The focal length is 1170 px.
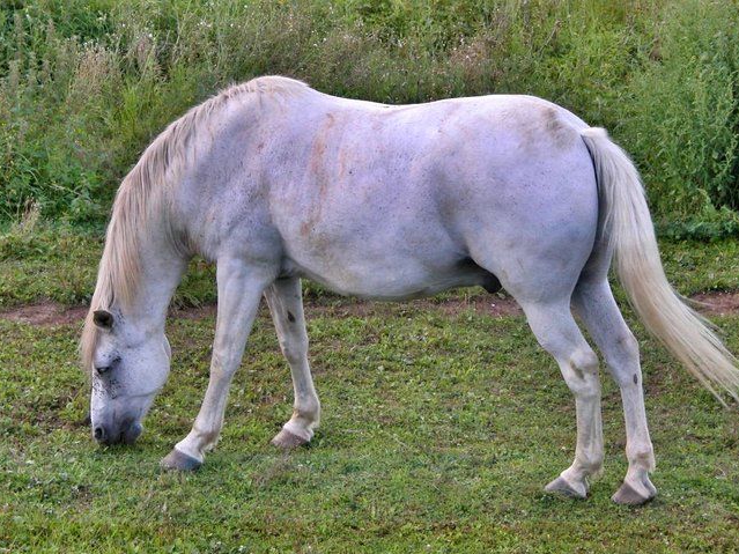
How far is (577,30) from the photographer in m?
10.9

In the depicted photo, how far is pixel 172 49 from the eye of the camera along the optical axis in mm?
10125

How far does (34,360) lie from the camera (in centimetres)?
696

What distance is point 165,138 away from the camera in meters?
5.71

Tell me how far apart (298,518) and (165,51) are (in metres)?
6.26

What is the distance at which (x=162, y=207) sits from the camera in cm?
566

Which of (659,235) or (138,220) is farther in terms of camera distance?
(659,235)

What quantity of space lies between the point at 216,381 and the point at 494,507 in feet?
4.82

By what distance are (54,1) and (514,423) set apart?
6908 mm

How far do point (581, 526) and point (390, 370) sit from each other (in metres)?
2.19

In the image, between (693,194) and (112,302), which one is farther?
(693,194)

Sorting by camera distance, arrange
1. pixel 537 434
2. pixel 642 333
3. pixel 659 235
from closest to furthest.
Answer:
pixel 537 434 < pixel 642 333 < pixel 659 235

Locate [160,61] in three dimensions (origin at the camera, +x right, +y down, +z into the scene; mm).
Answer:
(-1845, -1896, 10330)

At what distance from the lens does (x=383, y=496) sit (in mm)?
5285

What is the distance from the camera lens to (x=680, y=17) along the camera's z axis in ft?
32.4

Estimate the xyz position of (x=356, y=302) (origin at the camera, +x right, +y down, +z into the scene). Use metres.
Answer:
(-0.09, 0.17, 7.90)

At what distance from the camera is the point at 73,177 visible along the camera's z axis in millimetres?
9047

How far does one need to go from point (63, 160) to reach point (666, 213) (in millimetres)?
4668

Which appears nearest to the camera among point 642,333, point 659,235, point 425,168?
point 425,168

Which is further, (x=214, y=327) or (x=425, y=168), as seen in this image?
(x=214, y=327)

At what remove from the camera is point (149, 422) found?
20.5 ft

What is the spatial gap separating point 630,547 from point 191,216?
2526 mm

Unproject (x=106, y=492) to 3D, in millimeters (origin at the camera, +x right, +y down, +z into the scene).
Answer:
(-1188, 974, 5309)
